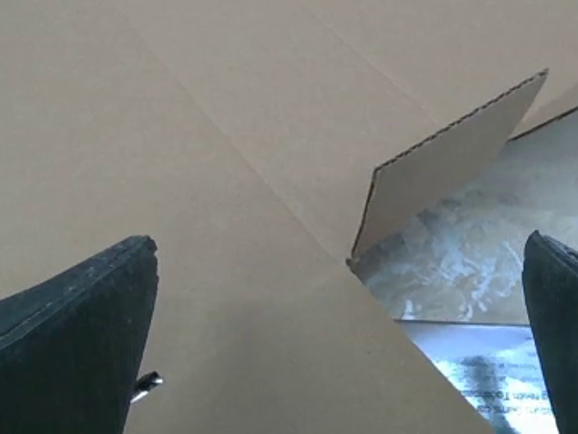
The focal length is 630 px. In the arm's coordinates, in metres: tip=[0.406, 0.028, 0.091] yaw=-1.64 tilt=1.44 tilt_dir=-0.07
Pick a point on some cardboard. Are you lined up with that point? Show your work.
Cardboard: pixel (249, 42)
Where the gripper would land if it went straight down: (337, 348)
Gap right in the picture: about -0.039 m
Gap up in the picture: about 0.133 m
Picture right, in the arm's axes = (cos(yaw), sin(yaw)) = (cos(-1.64), sin(-1.64)) = (-0.069, -0.998)
Picture up, in the arm's axes = (-sin(yaw), cos(yaw)) = (0.998, -0.069)
Move = gap right * picture right + gap up * picture up = -0.039 * (-0.069, -0.998) + 0.133 * (0.998, -0.069) = (0.135, 0.030) m
New position = tip + move = (0.406, 0.028) + (0.135, 0.030) = (0.541, 0.058) m
Distance to move = sqrt(0.135^2 + 0.030^2) = 0.138 m
Lined up (within 0.02 m)? 0.138 >= 0.02, so no
